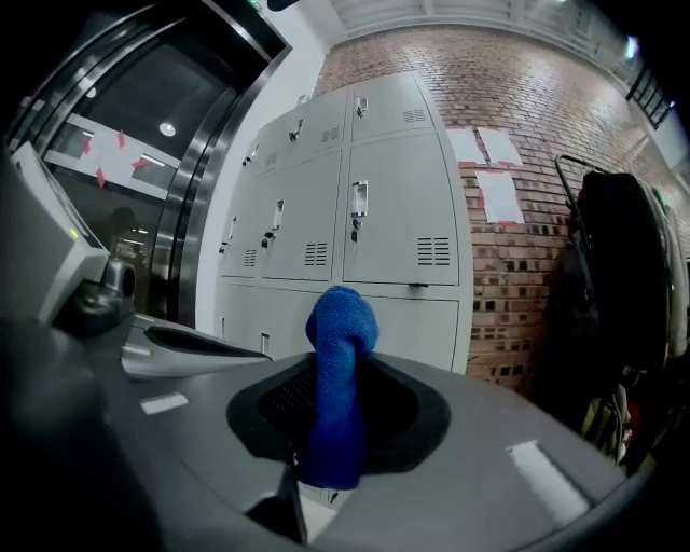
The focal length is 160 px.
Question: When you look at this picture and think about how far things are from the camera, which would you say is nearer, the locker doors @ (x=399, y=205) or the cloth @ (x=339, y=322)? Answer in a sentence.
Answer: The cloth is nearer.

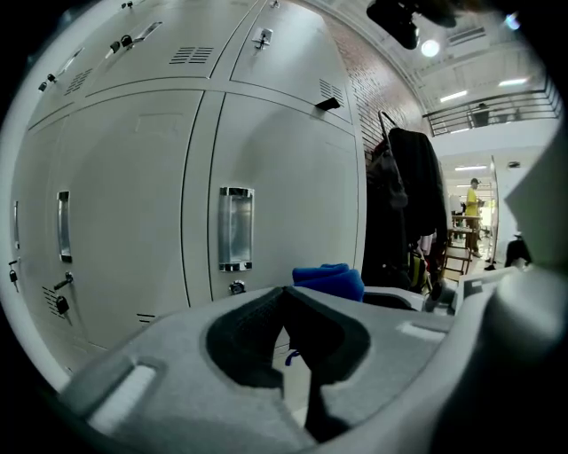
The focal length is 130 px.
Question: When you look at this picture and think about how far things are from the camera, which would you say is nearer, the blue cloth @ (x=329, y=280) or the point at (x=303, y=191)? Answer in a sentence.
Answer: The blue cloth @ (x=329, y=280) is nearer.

